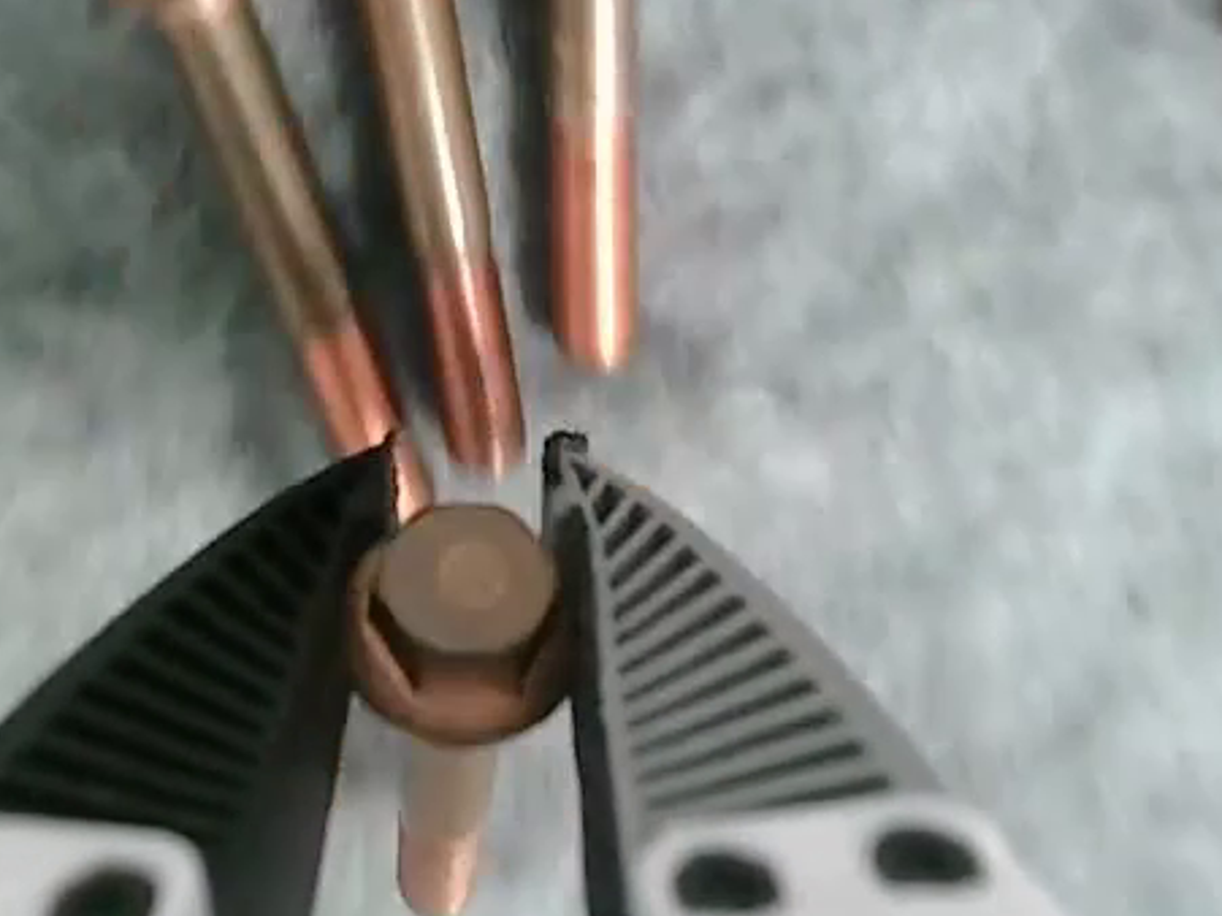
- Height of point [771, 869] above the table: 0.068 m
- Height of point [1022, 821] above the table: 0.000 m
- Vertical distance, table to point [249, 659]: 0.046 m
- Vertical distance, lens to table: 0.125 m
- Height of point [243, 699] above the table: 0.050 m
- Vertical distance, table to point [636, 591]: 0.037 m
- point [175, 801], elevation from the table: 0.060 m
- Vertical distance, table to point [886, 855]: 0.065 m
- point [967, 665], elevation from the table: 0.000 m
